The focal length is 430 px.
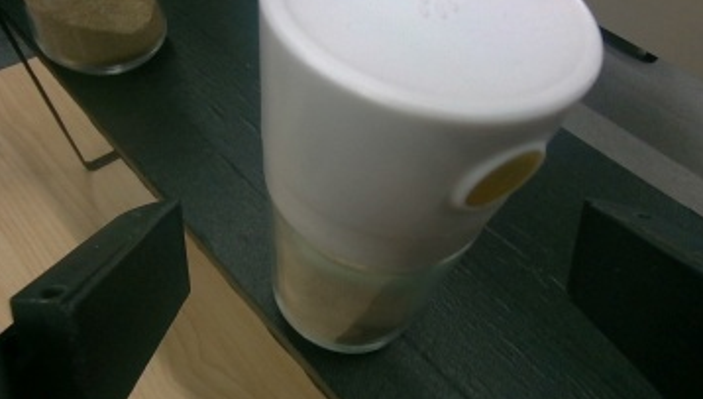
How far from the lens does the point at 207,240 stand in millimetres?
174

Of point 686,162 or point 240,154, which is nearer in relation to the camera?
point 240,154

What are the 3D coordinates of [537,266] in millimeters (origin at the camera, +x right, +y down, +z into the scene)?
(80, 29, 186)

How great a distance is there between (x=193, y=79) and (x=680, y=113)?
2012mm

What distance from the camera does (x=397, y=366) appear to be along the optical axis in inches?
6.10

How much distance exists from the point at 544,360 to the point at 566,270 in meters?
0.04

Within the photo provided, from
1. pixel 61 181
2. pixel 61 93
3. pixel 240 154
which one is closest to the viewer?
pixel 240 154

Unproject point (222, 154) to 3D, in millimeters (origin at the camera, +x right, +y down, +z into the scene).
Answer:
(-61, -21, 199)

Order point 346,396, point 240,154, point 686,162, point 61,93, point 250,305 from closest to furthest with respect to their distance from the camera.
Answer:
1. point 346,396
2. point 250,305
3. point 240,154
4. point 61,93
5. point 686,162

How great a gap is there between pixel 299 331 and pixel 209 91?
13.7 cm

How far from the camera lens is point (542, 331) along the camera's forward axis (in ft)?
0.56

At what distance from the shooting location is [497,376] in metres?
0.16

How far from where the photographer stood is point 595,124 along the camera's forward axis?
1.58 m

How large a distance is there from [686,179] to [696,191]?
50 millimetres

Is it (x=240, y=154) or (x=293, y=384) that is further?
(x=293, y=384)

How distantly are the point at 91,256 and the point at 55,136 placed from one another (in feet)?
1.60

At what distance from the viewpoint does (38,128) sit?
0.46 meters

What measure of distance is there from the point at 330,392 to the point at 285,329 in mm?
27

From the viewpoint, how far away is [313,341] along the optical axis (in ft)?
0.49

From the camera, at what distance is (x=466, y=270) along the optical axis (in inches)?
7.11

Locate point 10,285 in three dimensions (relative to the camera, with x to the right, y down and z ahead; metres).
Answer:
(-0.298, 0.076, 0.365)

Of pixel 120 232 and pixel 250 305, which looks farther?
pixel 250 305

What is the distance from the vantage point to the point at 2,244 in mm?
384
